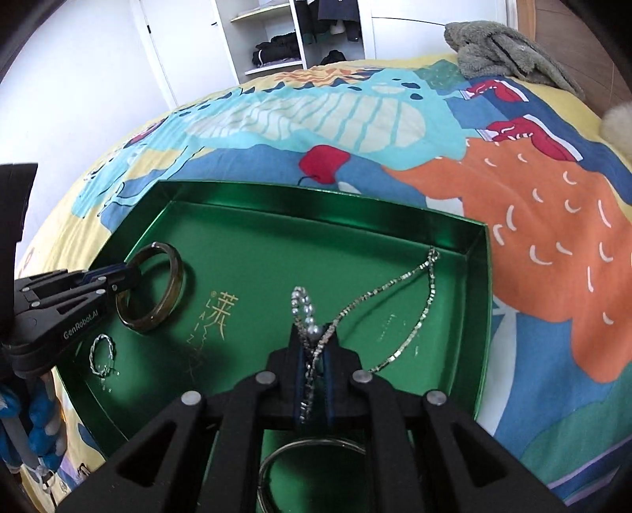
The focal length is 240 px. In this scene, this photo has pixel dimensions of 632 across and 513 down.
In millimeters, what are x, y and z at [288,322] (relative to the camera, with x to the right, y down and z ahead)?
(-14, 33, 139)

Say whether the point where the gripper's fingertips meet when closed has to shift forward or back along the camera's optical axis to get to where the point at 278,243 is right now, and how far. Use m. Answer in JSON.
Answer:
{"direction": "forward", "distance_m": 0.043}

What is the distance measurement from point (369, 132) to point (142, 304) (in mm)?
282

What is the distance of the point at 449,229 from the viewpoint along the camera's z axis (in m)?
0.130

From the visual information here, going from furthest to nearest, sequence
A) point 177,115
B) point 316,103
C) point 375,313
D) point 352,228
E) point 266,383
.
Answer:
point 177,115
point 316,103
point 352,228
point 375,313
point 266,383

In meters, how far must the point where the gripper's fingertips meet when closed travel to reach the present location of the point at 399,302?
0.052

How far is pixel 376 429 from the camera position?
0.052m

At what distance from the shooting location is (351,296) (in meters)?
0.141

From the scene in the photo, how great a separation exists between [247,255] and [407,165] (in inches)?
6.02

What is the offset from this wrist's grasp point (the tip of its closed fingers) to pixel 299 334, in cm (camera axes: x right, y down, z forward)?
(-0.7, -0.6, -2.6)

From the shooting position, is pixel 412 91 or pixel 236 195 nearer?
pixel 236 195

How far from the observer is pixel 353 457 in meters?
0.090

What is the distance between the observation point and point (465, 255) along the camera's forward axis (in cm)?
13.6

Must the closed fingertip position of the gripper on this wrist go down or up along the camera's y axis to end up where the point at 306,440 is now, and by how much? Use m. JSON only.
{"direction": "down", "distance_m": 0.048}

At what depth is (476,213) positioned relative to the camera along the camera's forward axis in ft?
0.471

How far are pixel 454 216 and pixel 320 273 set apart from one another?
9.0cm

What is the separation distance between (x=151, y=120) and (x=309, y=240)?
3.497 ft

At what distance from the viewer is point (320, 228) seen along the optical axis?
17.2cm

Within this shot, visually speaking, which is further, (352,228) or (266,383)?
(352,228)

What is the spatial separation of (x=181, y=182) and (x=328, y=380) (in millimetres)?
218

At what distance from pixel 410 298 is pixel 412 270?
19 mm

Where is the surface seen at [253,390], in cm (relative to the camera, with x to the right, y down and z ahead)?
(-1.9, 4.0, 6.9)

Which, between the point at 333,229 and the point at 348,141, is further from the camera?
the point at 348,141

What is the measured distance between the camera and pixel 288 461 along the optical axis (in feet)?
0.305

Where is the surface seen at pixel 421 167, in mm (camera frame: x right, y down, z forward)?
(94, -85, 182)

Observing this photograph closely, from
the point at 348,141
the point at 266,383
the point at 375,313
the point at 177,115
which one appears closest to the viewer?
the point at 266,383

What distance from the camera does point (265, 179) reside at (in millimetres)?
209
